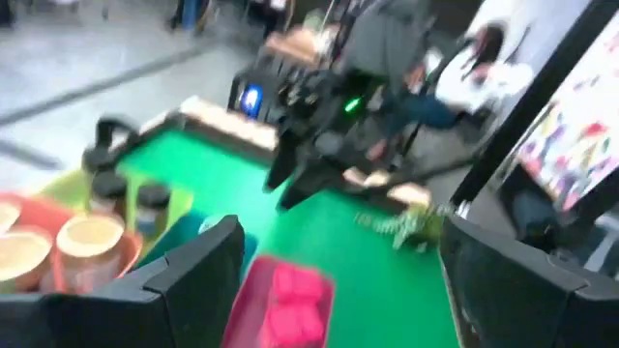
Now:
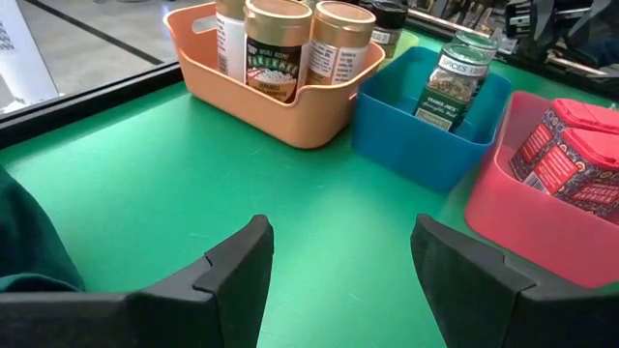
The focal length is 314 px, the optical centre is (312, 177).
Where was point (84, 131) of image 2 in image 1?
out of view
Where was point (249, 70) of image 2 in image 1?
out of view
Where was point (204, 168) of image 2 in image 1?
out of view
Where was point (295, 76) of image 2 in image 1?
hidden
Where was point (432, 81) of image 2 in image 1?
hidden
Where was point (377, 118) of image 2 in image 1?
hidden
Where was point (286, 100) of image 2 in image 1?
hidden
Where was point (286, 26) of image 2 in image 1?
[14, 279]
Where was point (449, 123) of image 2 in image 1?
hidden
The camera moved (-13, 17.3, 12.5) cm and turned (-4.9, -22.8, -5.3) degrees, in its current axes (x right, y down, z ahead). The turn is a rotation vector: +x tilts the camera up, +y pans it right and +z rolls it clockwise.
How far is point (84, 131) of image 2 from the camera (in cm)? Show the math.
In image 1: out of view, so can't triangulate
Depth by eye ≈ 28.9 cm
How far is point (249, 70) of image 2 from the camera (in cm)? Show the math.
In image 1: out of view, so can't triangulate
Depth by eye ≈ 29.6 cm
